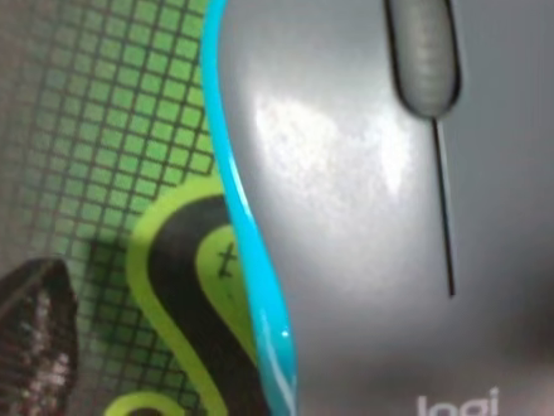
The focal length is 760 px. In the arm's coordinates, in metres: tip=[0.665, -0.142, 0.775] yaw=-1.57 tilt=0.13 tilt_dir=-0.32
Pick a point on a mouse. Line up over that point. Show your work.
Mouse: pixel (421, 177)
Going straight down, the gripper lands at: (357, 305)
Error right in the picture: about 0.006 m
Error up in the picture: about 0.028 m
Picture right, in the arm's axes = (cos(yaw), sin(yaw)) = (cos(-1.57), sin(-1.57)) = (0.001, -1.000)
Picture up, in the arm's axes = (-sin(yaw), cos(yaw)) = (1.000, 0.001)
Move = error right * picture right + error up * picture up = 0.006 * (0.001, -1.000) + 0.028 * (1.000, 0.001) = (0.028, -0.006) m
Goal = tip + move = (0.665, -0.142) + (0.028, -0.006) = (0.693, -0.148) m
Length of the move = sqrt(0.028^2 + (-0.006)^2) = 0.029 m
Lined up to begin with (within 0.02 m)? 0.029 >= 0.02, so no
